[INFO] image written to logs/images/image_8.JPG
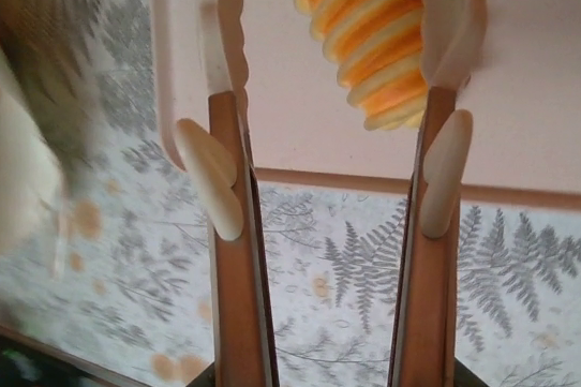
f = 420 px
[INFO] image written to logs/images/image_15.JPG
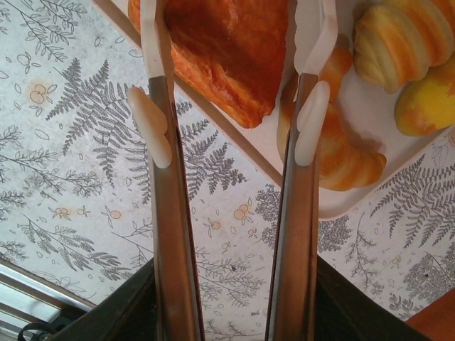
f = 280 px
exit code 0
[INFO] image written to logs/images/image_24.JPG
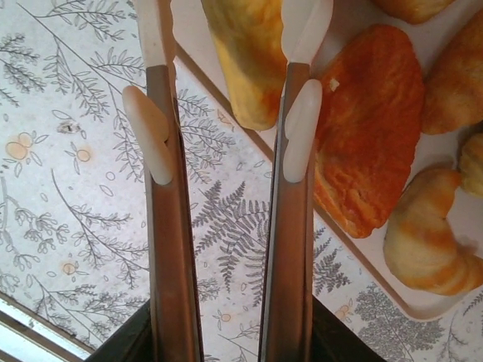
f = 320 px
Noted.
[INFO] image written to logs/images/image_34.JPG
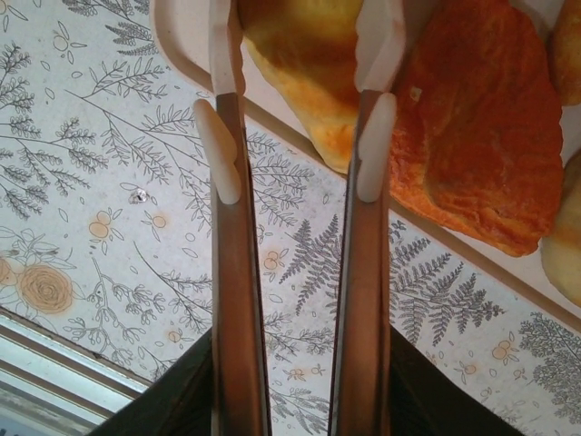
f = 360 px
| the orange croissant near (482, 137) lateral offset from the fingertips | right by 0.087 metres |
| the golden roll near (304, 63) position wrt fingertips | right by 0.003 metres, up by 0.065 metres, forward by 0.075 metres |
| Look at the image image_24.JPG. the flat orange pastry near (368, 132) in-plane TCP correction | right by 0.087 metres, up by 0.020 metres |
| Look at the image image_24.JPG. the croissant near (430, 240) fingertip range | 0.211 metres |
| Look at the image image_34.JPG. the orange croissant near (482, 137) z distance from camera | 0.164 metres |
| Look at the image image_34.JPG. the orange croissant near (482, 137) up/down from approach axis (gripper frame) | up by 0.033 metres |
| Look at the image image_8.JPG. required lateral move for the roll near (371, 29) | right |
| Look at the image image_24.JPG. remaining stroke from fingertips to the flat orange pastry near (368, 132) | 0.127 metres |
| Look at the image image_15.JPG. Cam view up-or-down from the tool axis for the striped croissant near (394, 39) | up |
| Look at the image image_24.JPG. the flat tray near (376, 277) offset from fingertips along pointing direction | 0.147 metres |
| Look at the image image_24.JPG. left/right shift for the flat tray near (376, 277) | right by 0.129 metres |
